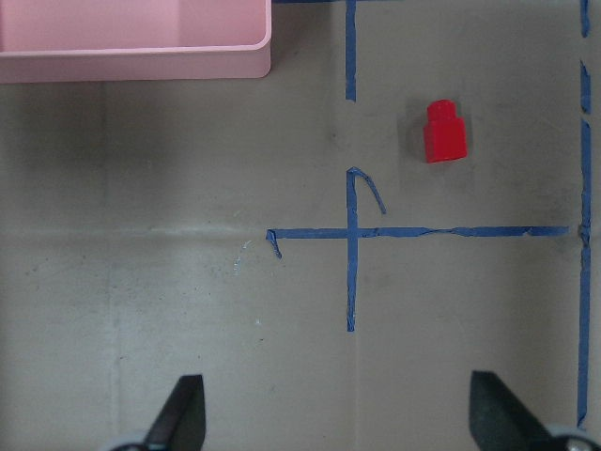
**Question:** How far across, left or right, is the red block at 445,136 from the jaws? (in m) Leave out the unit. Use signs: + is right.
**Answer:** +0.122

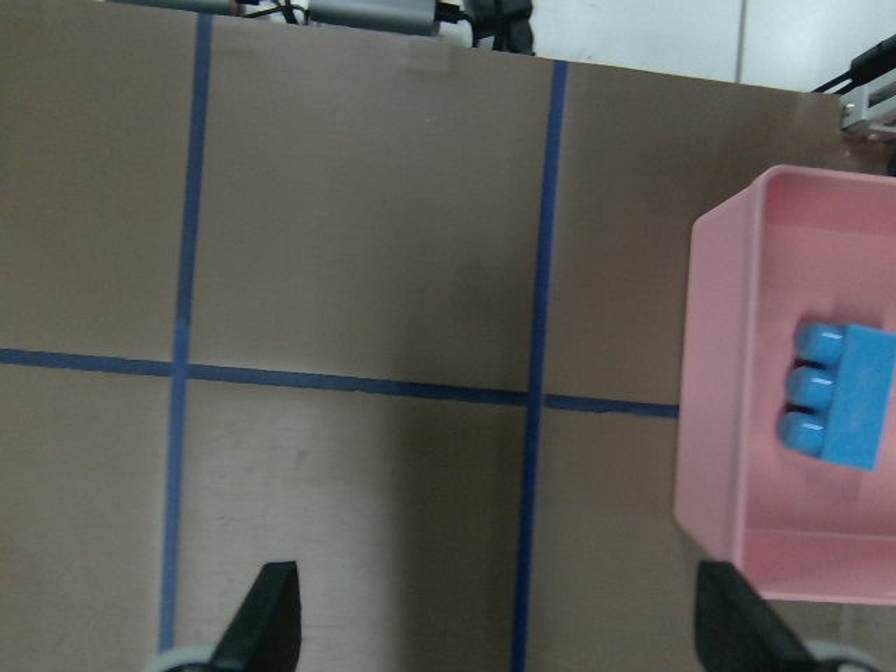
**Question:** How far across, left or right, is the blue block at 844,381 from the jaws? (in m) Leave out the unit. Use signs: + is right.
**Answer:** +0.246

